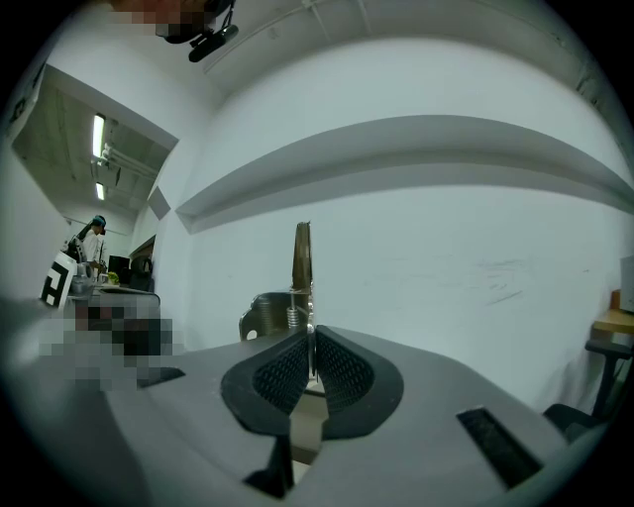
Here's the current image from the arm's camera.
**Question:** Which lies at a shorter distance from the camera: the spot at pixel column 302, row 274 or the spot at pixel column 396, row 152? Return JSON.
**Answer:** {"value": "spot at pixel column 302, row 274"}

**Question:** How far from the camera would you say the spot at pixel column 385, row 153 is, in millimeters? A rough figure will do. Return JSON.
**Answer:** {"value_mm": 475}

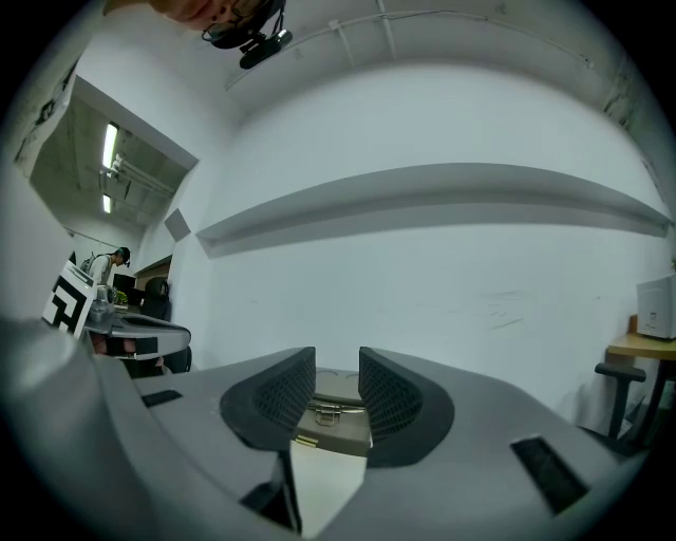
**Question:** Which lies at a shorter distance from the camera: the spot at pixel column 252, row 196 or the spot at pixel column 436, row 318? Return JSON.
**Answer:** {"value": "spot at pixel column 436, row 318"}

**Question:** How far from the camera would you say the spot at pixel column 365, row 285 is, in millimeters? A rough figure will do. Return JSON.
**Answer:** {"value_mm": 593}

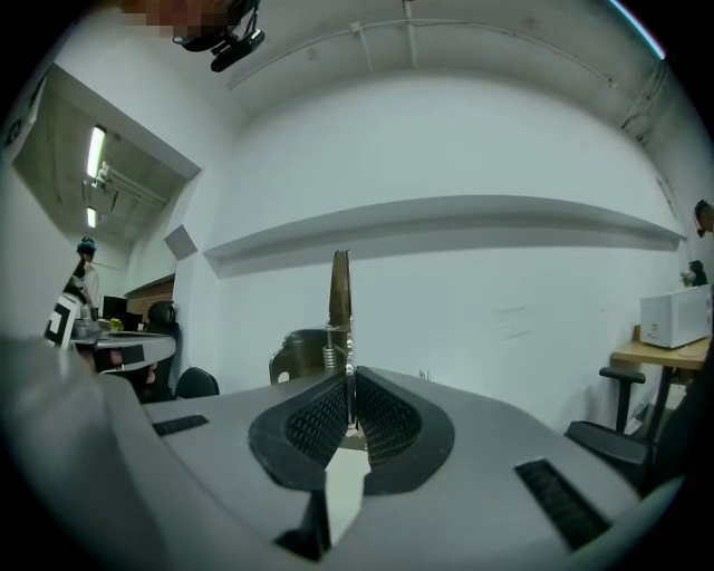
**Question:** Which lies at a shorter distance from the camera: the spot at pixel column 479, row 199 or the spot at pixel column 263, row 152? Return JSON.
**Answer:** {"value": "spot at pixel column 479, row 199"}

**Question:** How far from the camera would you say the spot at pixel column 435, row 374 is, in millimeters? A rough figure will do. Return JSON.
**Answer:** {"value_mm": 577}

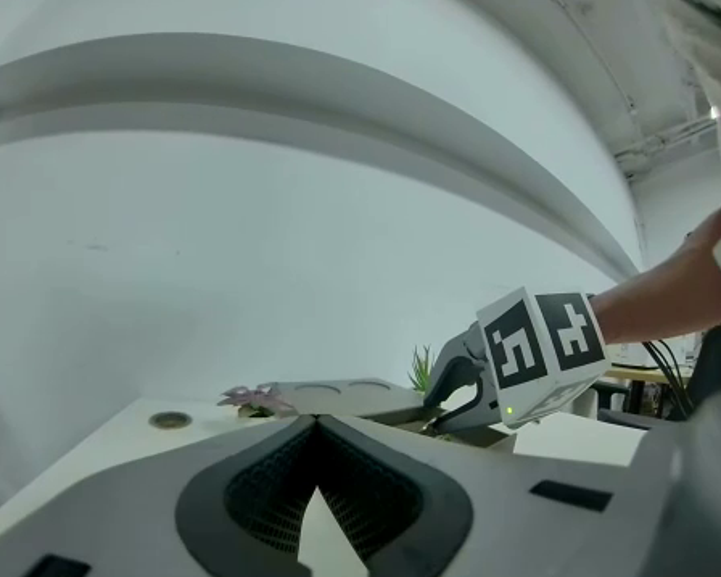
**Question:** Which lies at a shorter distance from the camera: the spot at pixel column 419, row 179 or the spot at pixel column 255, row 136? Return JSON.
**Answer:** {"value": "spot at pixel column 255, row 136"}

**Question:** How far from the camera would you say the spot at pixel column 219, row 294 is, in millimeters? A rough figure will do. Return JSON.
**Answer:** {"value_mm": 420}

